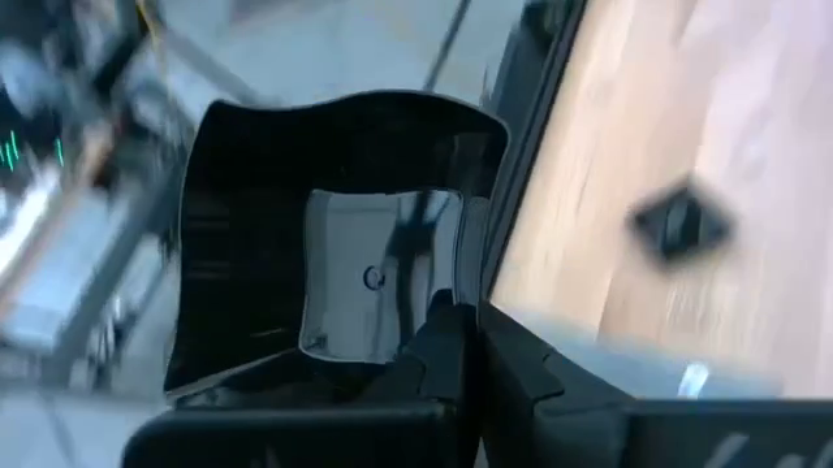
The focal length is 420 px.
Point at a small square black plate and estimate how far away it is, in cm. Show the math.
Pixel: (681, 225)
Edges: (646, 242), (713, 206)
Size in pixels = sqrt((713 - 646)^2 + (242 - 206)^2) = 76 px
Physical size: about 6.2 cm
Distance = focal length * physical size / size in pixels = 420 * 6.2 / 76 = 34.3 cm
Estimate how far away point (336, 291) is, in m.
0.158
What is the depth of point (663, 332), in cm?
34.0
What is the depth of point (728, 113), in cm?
38.3
